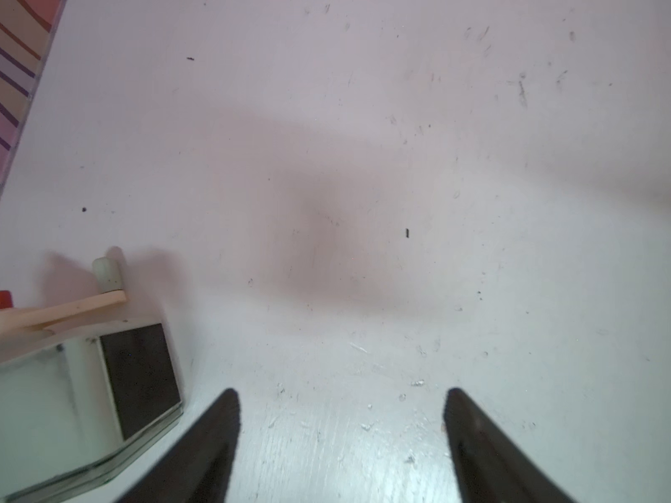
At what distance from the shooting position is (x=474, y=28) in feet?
0.626

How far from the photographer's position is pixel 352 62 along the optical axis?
0.187m

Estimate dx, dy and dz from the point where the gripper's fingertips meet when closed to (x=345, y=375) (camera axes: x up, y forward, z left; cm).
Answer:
(-1.9, 7.0, -0.4)

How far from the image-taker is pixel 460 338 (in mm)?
168

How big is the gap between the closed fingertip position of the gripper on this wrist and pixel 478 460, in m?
0.042

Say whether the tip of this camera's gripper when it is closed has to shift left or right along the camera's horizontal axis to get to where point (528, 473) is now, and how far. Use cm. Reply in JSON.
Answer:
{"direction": "right", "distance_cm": 4.1}

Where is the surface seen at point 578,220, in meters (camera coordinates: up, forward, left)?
(0.019, 0.175, -0.154)

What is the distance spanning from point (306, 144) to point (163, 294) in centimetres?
12.3

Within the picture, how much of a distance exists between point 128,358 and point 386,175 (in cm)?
16.4

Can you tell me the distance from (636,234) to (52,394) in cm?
31.1

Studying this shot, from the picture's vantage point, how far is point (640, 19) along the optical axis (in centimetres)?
19.1

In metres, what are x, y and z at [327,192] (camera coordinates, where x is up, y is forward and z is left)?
(0.035, 0.177, 0.005)

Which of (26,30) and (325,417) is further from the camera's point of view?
(26,30)

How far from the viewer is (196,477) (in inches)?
2.73

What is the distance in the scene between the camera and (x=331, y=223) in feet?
0.573

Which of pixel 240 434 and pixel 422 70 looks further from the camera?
pixel 422 70

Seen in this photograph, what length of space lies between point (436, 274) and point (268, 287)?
0.103 metres

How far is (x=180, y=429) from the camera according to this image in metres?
0.162

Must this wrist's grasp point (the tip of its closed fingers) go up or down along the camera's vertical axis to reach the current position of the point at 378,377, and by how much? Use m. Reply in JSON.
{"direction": "down", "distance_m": 0.020}

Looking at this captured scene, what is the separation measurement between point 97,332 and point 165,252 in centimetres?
6.1

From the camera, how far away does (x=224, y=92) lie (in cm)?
18.5

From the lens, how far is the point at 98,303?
0.507ft

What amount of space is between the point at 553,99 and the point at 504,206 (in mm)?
80

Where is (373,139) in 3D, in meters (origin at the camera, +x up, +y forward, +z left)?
(0.068, 0.181, -0.025)
